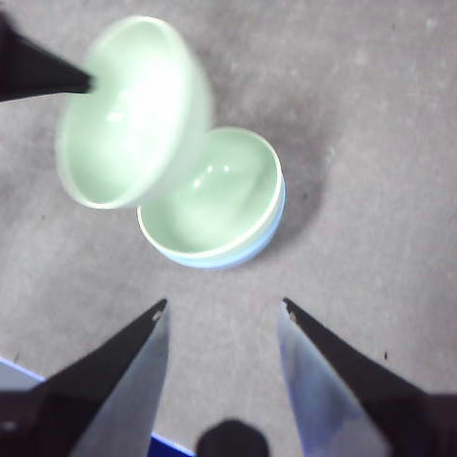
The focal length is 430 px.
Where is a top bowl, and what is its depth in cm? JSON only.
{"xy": [129, 142], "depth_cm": 35.0}
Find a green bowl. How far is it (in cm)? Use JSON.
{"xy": [225, 205], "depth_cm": 44.2}
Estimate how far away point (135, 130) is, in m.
0.350
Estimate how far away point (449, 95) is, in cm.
43.7
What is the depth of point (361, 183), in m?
0.420
